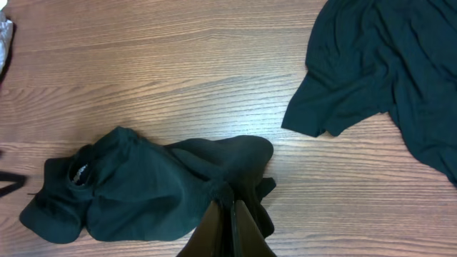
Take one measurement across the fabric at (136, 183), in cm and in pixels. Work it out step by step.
Real size: about 42.5 cm
Edges: (43, 186), (272, 180)
Size in the image = sqrt((272 - 43)^2 + (186 - 180)^2) = 229 px
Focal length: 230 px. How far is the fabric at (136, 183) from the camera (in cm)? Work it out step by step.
Depth = focal length * real size / size in the image = 230 * 42.5 / 229 = 42.7 cm
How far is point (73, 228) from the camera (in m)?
0.415
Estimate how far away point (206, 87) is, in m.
0.454
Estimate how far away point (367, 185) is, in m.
0.388
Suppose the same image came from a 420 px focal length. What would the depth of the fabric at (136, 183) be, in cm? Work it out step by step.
Depth = focal length * real size / size in the image = 420 * 42.5 / 229 = 77.9 cm
